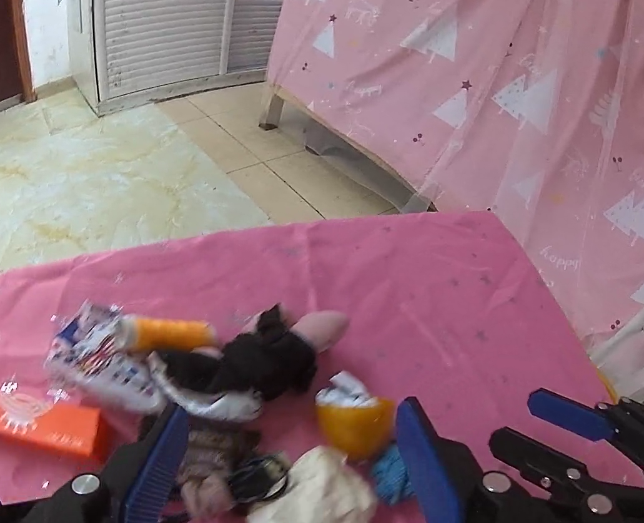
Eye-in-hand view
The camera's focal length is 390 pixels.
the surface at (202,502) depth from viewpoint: 0.13 meters
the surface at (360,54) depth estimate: 1.32 meters
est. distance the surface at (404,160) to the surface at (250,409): 1.31 meters
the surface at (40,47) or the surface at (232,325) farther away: the surface at (40,47)
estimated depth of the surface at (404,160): 1.35 meters
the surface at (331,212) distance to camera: 1.54 meters
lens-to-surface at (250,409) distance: 0.17 meters
